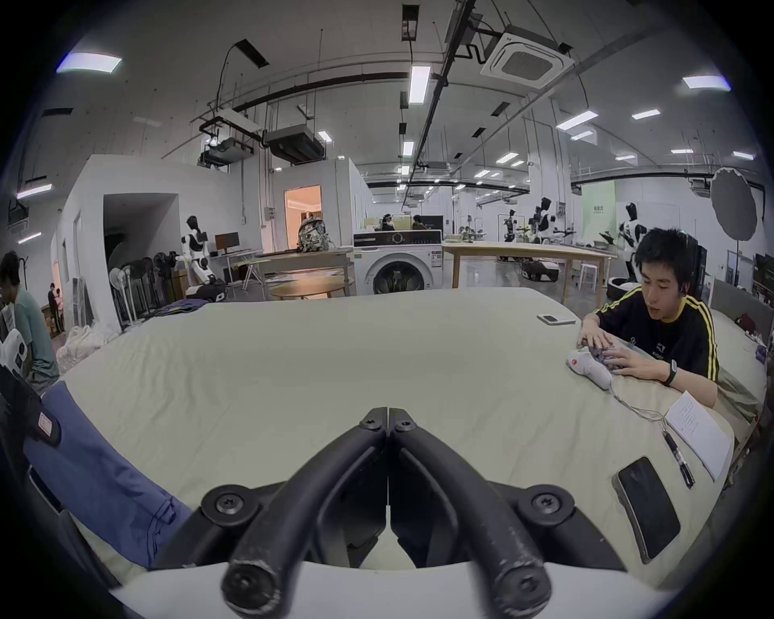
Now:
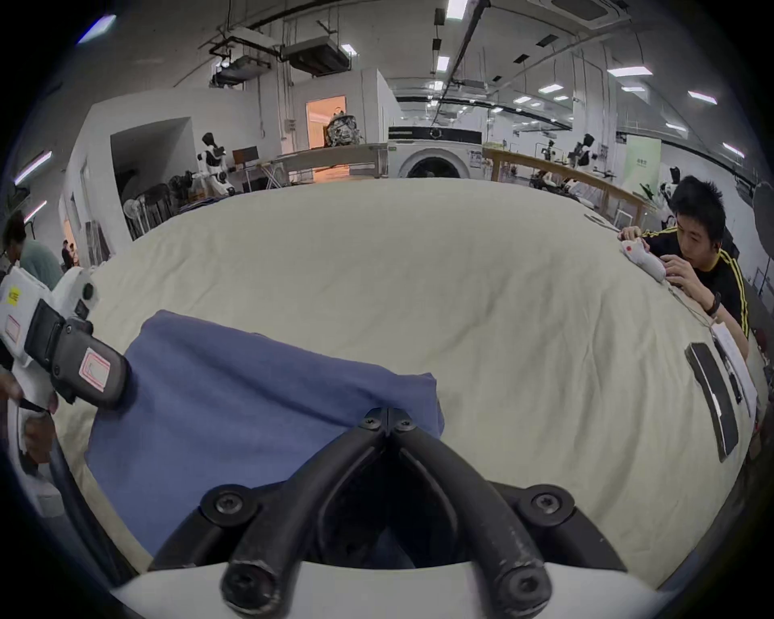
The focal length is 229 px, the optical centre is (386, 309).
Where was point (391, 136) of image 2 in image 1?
[356, 243]
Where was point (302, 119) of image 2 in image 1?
[281, 207]
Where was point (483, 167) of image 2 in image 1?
[444, 264]
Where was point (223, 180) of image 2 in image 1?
[204, 266]
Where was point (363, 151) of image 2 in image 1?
[332, 257]
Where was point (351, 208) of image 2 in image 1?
[310, 360]
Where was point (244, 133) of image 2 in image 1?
[226, 218]
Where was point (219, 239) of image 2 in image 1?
[198, 385]
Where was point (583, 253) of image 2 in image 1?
[520, 391]
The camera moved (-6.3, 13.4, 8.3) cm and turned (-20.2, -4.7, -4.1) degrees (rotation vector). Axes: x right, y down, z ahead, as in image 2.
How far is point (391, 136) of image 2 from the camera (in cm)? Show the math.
Match in image 1: (356, 243)
Lens distortion: too large to triangulate
Estimated depth: about 111.4 cm
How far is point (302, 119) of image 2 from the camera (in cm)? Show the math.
Match in image 1: (281, 207)
Lens distortion: too large to triangulate
Estimated depth: about 444.6 cm
